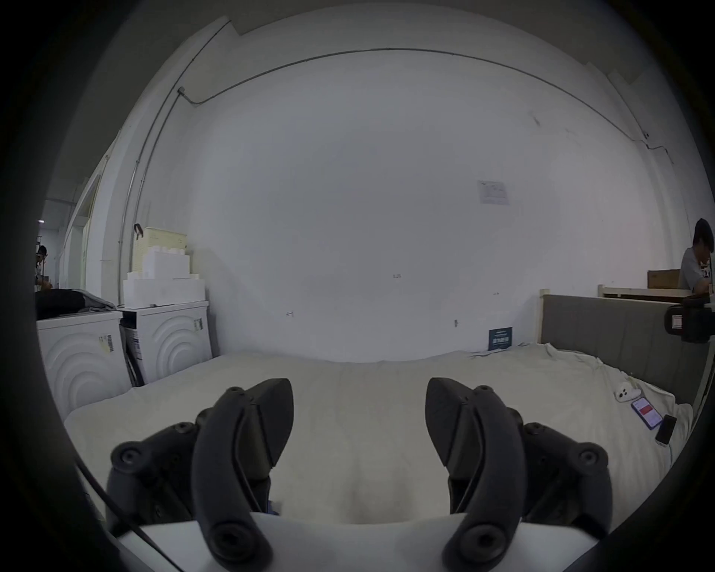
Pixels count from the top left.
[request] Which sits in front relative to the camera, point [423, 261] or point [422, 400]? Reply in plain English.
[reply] From the camera's viewpoint, the closer of point [423, 261] and point [422, 400] is point [422, 400].
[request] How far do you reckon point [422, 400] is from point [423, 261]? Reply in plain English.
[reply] The distance separating point [422, 400] and point [423, 261] is roughly 748 millimeters.
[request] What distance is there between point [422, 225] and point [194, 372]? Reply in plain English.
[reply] Straight-line distance, point [422, 225] to point [194, 372]: 1455 millimeters.
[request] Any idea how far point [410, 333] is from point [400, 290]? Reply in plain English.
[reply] The actual distance between point [410, 333] and point [400, 290] is close to 252 millimeters.
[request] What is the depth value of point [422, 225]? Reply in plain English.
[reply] Point [422, 225] sits 1140 millimeters from the camera.
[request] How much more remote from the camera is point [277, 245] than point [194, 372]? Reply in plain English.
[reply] From the viewpoint, point [277, 245] is farther than point [194, 372] by approximately 455 millimeters.
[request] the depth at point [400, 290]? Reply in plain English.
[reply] From the look of it, point [400, 290] is 1158 millimeters from the camera.
